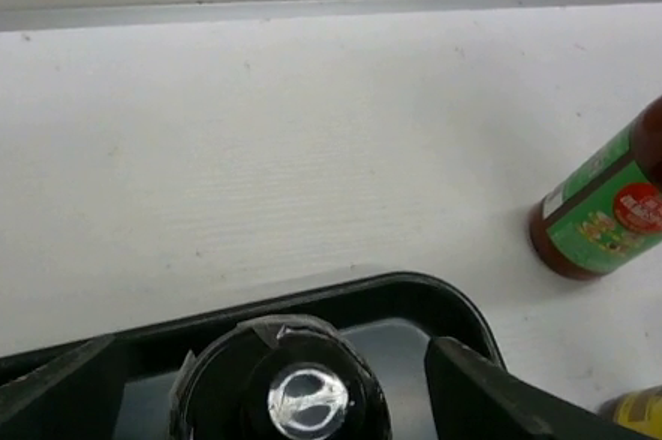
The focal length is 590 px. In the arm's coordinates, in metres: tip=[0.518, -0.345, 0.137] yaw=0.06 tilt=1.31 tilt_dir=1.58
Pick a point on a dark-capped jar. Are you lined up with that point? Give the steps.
Dark-capped jar: pixel (279, 433)
Spot straight below the gripper: (273, 351)
Error right in the image ≈ -0.004 m
Error up in the image ≈ -0.026 m
Image right, in the arm's axes = (cos(yaw), sin(yaw)) = (cos(0.06), sin(0.06)) = (0.998, 0.060)
Image up, in the arm's axes = (-sin(yaw), cos(yaw)) = (-0.060, 0.998)
Move = error right · image right + error up · image up = -0.004 · (0.998, 0.060) + (-0.026) · (-0.060, 0.998) = (-0.002, -0.026) m
Target = tip + move = (0.518, -0.345) + (-0.002, -0.026) = (0.516, -0.371) m
Distance to move = √((-0.002)² + (-0.026)²) = 0.026 m
Lined up (within 0.02 m)? 0.026 ≥ 0.02, so no
